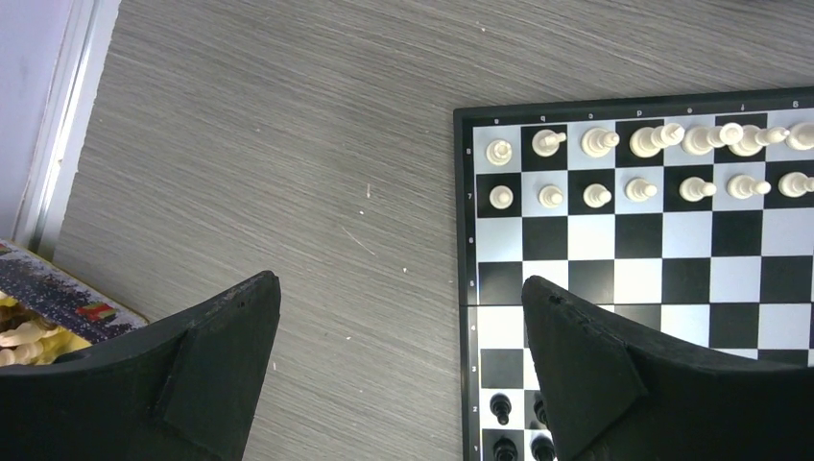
Under 200 mm from my fingertips to the board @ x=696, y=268? True or false?
Answer: false
